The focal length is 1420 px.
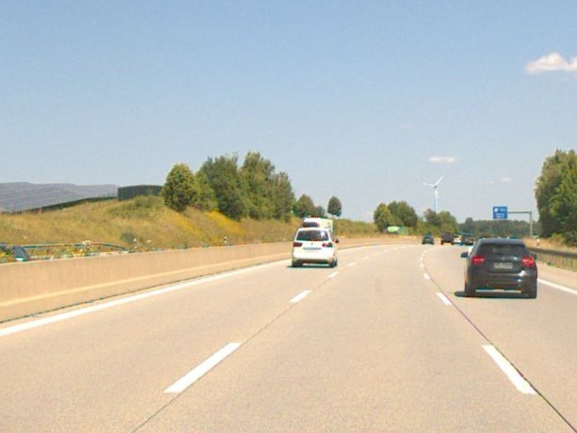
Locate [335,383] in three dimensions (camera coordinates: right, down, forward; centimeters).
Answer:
(48, 161, 1439)

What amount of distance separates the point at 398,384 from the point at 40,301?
42.7ft

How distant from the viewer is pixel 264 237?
7736 cm

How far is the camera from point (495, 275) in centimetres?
3334

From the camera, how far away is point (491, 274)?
110 ft

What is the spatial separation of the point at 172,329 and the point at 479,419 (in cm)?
1078

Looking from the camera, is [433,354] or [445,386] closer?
[445,386]

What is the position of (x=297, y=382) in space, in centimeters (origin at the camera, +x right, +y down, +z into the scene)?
(9, 161, 1445)

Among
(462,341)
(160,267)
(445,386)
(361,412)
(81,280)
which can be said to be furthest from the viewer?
(160,267)

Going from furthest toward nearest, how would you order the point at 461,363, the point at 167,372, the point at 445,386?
the point at 461,363
the point at 167,372
the point at 445,386

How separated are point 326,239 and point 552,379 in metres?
44.8

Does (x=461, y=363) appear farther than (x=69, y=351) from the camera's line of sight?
No

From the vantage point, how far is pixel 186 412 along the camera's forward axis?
1210cm

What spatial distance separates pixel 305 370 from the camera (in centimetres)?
1564

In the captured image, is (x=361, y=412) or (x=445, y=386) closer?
(x=361, y=412)

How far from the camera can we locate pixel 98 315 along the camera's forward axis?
25487mm

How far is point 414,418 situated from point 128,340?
877 cm

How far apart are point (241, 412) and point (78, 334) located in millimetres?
9056

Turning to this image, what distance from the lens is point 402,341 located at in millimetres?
20000

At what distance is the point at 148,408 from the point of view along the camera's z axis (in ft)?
40.3

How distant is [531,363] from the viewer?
54.5ft

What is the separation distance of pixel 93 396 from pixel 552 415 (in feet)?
14.0

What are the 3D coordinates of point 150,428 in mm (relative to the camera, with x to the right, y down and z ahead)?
(-1058, 1559, 11116)
